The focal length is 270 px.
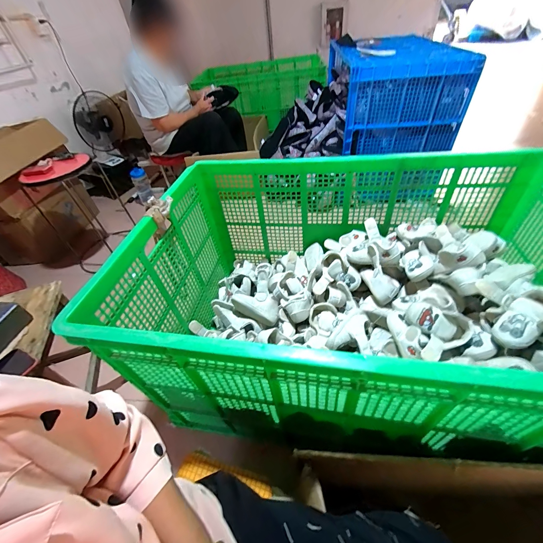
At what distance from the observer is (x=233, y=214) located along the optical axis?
1.00m

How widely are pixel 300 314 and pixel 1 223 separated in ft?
5.32

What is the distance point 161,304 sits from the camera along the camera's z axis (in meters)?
0.73

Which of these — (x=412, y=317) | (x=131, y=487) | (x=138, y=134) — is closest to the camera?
(x=131, y=487)

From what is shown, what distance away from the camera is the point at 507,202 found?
79.6 cm

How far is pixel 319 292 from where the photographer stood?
2.697 ft

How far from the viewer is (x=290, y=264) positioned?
85.8 cm

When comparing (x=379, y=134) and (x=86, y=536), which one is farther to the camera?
(x=379, y=134)

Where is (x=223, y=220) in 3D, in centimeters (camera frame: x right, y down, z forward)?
(-18.3, -19.2, 102.0)

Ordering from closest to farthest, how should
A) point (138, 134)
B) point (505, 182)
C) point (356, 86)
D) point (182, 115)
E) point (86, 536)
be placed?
1. point (86, 536)
2. point (505, 182)
3. point (356, 86)
4. point (182, 115)
5. point (138, 134)

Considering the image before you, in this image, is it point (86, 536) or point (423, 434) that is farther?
point (423, 434)

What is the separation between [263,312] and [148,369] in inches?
12.72

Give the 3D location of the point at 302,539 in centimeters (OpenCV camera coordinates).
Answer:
(4.0, 33.7, 33.9)

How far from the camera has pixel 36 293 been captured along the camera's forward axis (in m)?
0.66

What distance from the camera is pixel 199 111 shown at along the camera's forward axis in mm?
1554

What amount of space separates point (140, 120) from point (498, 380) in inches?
73.68

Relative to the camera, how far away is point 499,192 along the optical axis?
0.78 metres

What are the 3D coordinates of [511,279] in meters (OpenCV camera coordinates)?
(0.560, 0.018, 0.628)

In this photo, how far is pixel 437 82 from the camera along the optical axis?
111.6 cm

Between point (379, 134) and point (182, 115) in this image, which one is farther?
point (182, 115)

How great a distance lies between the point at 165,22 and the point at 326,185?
1919 mm

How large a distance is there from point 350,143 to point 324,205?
1.885 feet

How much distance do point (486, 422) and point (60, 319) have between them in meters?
0.74
